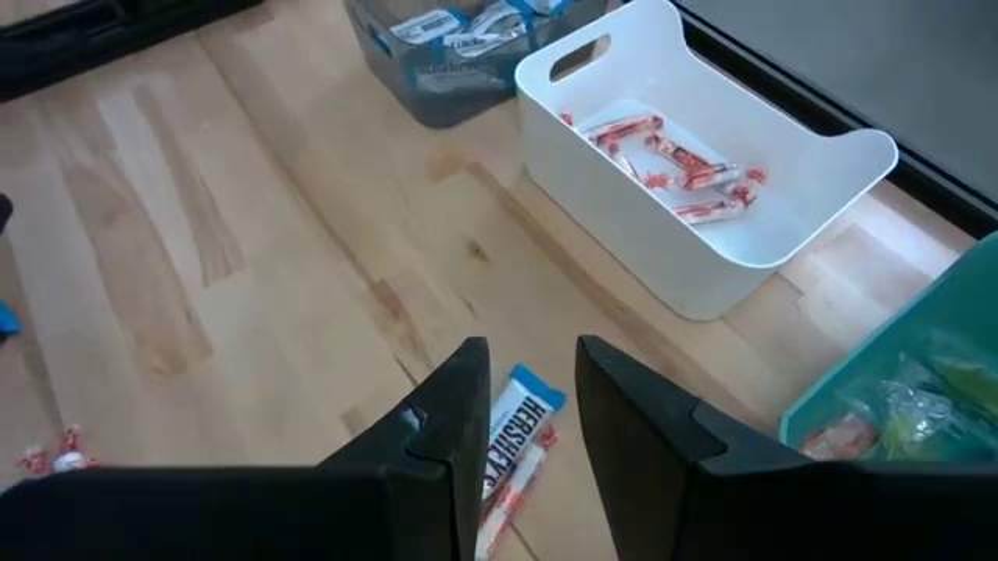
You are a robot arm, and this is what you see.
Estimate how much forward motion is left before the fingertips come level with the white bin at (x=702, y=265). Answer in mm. ~150 mm
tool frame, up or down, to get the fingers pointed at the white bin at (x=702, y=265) down
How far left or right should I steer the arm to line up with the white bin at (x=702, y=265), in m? 0.095 m to the right
